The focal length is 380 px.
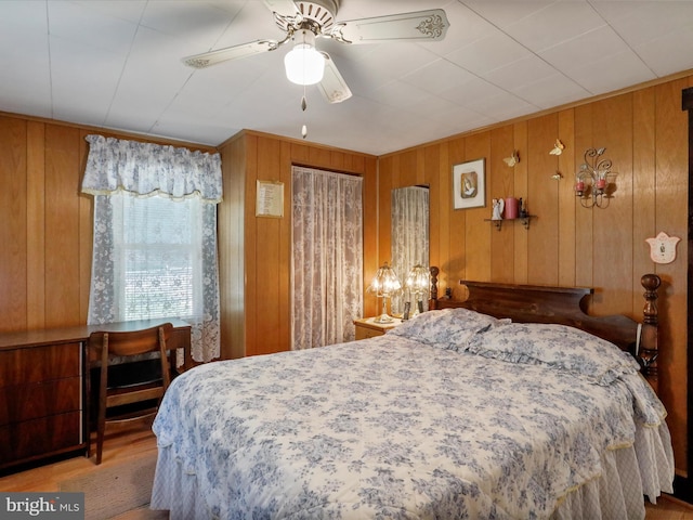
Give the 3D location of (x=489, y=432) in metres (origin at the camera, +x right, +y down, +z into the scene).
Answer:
(0.51, 0.61, 1.35)

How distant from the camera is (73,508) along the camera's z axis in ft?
6.25

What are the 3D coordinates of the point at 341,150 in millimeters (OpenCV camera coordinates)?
(-48, -1091, 3775)

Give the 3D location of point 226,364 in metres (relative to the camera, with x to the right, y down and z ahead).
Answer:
(-0.67, 0.59, 2.14)

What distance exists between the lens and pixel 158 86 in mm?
2314

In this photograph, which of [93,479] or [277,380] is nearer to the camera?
[277,380]

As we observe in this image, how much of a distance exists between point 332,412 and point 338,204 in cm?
255

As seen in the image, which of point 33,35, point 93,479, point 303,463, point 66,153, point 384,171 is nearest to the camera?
point 303,463

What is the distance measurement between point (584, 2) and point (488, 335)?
5.82 ft

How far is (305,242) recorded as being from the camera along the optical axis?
359cm

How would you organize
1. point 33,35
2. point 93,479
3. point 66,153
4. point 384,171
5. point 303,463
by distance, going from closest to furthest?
1. point 303,463
2. point 33,35
3. point 93,479
4. point 66,153
5. point 384,171

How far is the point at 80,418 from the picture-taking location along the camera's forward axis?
256cm

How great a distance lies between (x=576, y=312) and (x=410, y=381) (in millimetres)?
1327

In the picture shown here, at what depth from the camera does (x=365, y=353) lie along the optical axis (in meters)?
2.43

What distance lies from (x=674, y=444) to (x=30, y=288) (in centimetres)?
437

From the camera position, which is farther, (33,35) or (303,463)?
(33,35)

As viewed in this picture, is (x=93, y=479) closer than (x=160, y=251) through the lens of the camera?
Yes

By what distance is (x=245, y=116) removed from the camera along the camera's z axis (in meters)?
2.83

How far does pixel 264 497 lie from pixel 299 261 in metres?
2.54

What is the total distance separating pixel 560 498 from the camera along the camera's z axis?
1.38 m

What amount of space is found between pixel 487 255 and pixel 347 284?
143 cm

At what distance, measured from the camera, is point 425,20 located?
4.25 feet

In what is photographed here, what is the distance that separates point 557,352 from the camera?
6.85 ft
